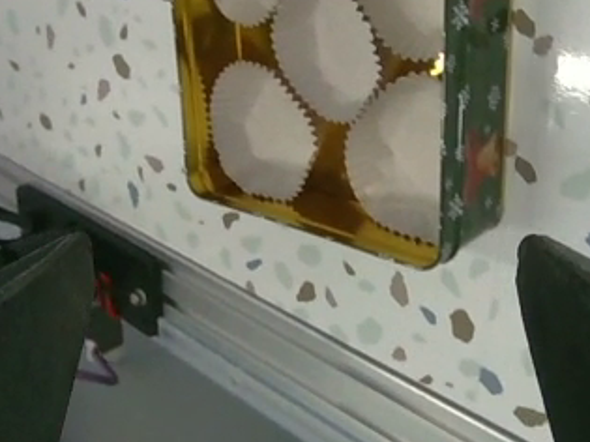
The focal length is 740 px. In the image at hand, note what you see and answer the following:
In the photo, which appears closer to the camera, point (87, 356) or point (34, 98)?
point (34, 98)

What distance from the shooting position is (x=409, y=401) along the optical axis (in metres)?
0.43

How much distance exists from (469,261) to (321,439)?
190 mm

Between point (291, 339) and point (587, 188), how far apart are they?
233mm

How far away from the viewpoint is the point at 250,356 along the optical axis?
1.729 ft

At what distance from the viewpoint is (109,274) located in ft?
2.00

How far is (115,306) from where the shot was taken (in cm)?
62.1

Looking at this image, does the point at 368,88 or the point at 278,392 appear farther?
the point at 278,392

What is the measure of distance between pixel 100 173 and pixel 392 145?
31.0 cm

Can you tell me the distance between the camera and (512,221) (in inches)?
13.76

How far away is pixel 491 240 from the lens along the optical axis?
36.1 centimetres

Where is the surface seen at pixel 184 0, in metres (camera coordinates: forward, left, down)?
(0.385, 0.059, -0.117)

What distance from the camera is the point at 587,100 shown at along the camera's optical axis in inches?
12.00

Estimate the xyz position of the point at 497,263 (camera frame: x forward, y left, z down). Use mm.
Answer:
(363, -100, 20)

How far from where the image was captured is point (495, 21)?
0.30 meters

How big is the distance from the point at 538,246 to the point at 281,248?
0.34m

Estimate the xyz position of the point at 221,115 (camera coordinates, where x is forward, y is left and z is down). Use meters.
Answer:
(0.416, 0.041, -0.060)

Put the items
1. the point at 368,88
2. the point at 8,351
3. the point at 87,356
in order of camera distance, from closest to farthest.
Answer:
the point at 8,351, the point at 368,88, the point at 87,356

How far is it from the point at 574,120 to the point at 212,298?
0.30 meters

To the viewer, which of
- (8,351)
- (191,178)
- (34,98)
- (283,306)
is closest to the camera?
(8,351)

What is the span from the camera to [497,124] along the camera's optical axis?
325mm

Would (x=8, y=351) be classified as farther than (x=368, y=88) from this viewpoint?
No

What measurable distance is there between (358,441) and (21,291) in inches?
15.37
